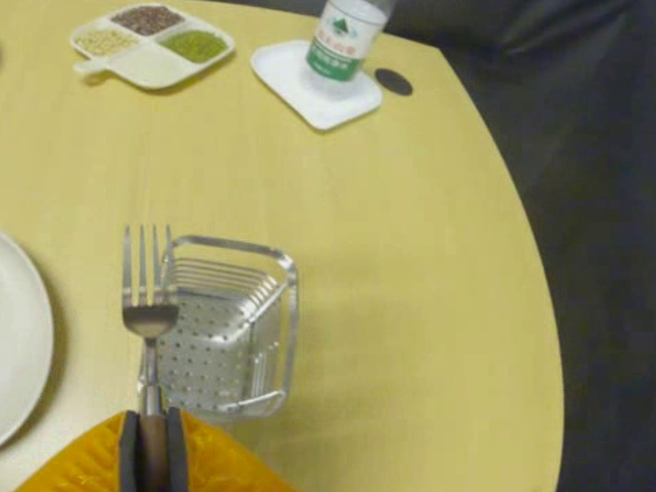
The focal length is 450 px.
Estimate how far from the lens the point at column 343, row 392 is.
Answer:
35.2 centimeters.
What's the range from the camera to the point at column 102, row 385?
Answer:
28.1 centimeters.
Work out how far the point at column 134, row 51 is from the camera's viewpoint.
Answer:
43.7 centimeters.
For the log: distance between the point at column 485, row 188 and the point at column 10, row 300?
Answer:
52.0 centimeters.
